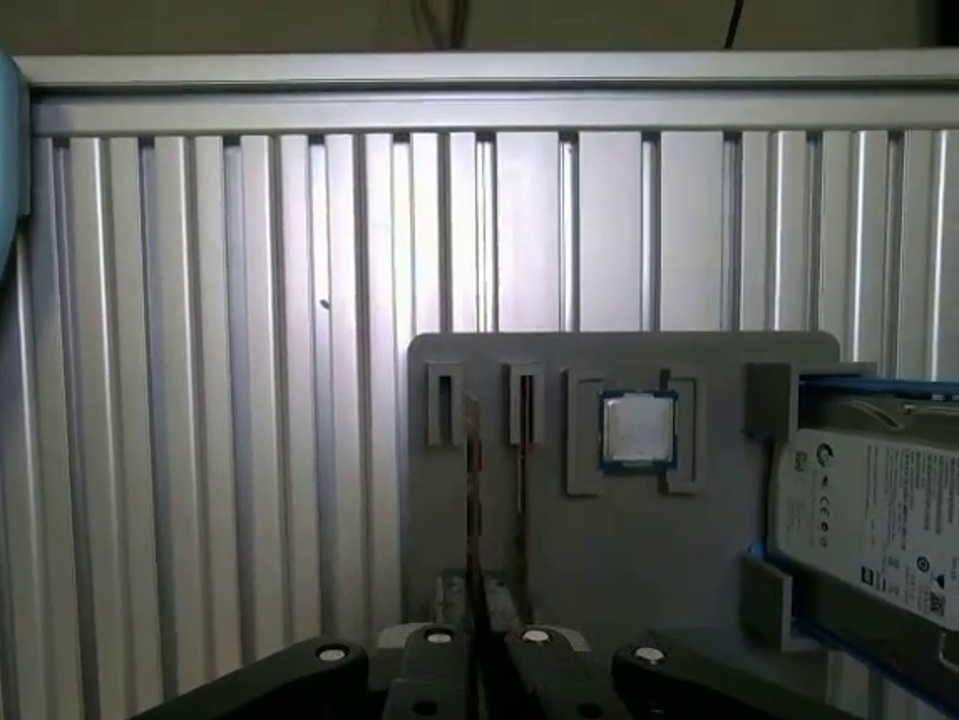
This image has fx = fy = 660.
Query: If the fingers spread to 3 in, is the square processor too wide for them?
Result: nope
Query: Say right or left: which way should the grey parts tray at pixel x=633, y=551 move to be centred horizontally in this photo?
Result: left
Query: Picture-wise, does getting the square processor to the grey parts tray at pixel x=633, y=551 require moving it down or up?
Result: down
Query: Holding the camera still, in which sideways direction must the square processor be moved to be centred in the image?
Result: left
